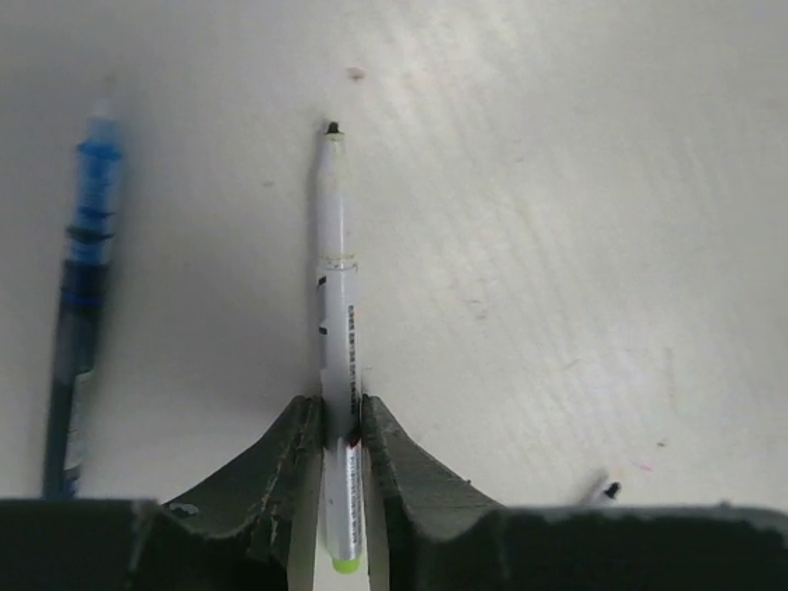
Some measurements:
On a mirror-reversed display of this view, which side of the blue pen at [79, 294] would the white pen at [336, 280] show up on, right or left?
left
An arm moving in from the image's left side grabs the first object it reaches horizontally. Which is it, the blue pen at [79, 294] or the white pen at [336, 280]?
the blue pen
